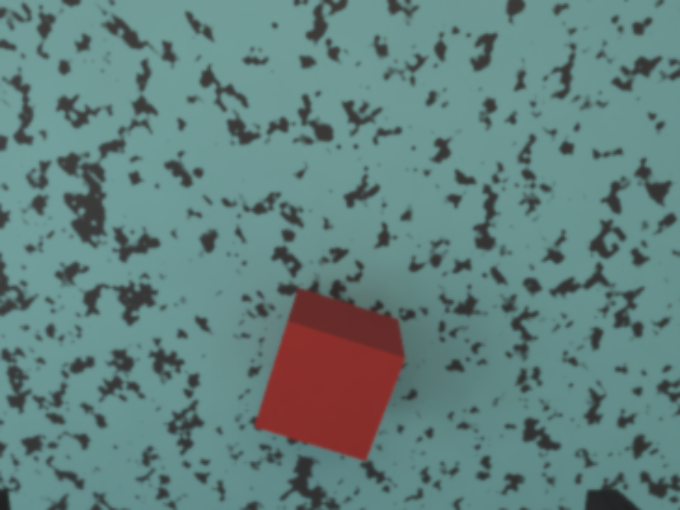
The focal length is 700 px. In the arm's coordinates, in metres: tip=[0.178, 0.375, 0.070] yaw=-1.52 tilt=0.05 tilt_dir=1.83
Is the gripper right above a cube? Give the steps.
Cube: at (332, 375)
Spot straight below the gripper: (320, 343)
Error right in the picture ≈ 0.004 m
Error up in the picture ≈ -0.009 m
Picture right, in the arm's axes = (cos(yaw), sin(yaw)) = (cos(-1.52), sin(-1.52)) = (0.051, -0.999)
Picture up, in the arm's axes = (-sin(yaw), cos(yaw)) = (0.999, 0.051)
Move = error right × picture right + error up × picture up = 0.004 × (0.051, -0.999) + (-0.009) × (0.999, 0.051) = (-0.009, -0.004) m
Target = tip + move = (0.178, 0.375) + (-0.009, -0.004) = (0.169, 0.371) m
Distance to move = √((-0.009)² + (-0.004)²) = 0.010 m
Lined up (within 0.02 m)? 0.010 < 0.02, so yes
